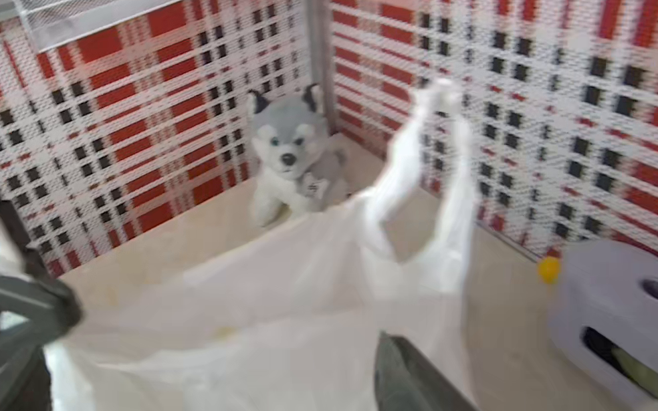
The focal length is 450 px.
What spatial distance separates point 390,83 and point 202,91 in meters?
0.330

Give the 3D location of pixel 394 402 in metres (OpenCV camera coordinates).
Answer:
(0.011, 0.035, 0.101)

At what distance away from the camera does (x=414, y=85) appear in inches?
30.57

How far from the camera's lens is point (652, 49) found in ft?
1.706

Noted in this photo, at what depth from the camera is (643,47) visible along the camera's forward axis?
525 millimetres

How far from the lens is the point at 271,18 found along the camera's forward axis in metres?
0.789

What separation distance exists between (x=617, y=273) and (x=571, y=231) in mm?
149

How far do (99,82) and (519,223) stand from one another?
67.3 centimetres

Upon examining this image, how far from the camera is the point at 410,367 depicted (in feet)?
0.315

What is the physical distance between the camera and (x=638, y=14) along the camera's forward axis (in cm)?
50.8

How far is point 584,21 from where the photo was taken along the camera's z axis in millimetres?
546

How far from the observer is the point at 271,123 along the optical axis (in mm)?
647

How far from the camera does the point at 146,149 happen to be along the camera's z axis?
2.473ft

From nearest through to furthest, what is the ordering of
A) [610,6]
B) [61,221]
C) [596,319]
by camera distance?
1. [610,6]
2. [596,319]
3. [61,221]

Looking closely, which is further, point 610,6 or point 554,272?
point 554,272

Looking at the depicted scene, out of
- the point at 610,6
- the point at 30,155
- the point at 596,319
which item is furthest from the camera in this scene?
the point at 30,155

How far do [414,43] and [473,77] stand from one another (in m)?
0.100

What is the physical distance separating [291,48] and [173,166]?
0.313 meters

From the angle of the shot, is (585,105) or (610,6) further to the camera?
(585,105)

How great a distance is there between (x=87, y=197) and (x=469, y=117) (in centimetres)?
63.0

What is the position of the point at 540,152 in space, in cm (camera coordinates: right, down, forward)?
(26.5, -7.3, 68.2)

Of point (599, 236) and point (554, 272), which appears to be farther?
point (599, 236)

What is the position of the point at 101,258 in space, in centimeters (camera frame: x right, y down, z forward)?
(-39.3, 9.2, 73.5)
